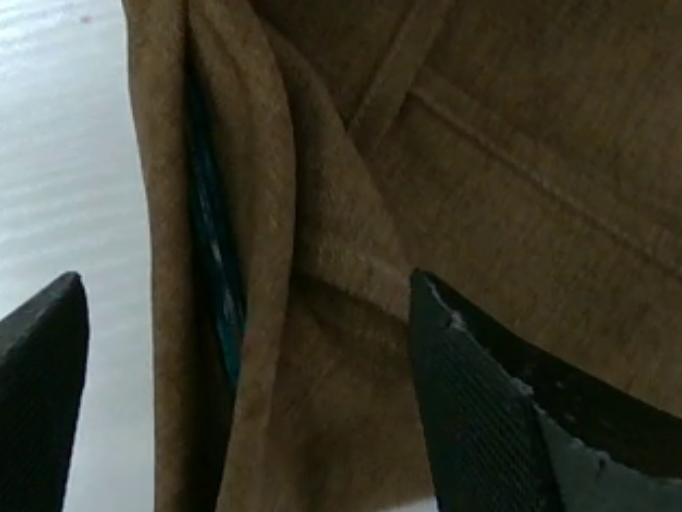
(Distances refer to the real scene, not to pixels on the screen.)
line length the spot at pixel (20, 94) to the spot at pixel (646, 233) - 17.3 cm
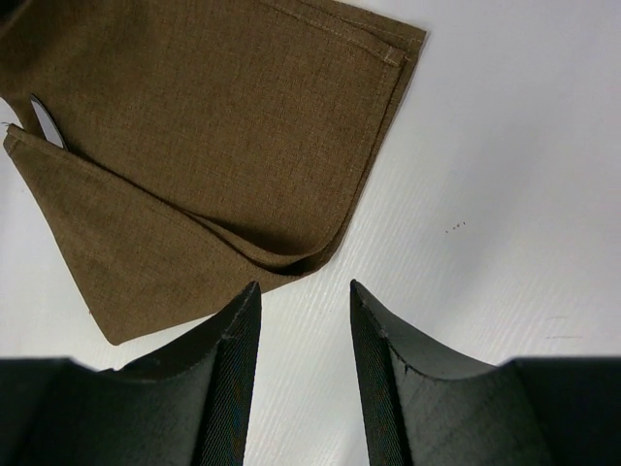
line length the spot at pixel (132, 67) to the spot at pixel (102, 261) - 17.0 cm
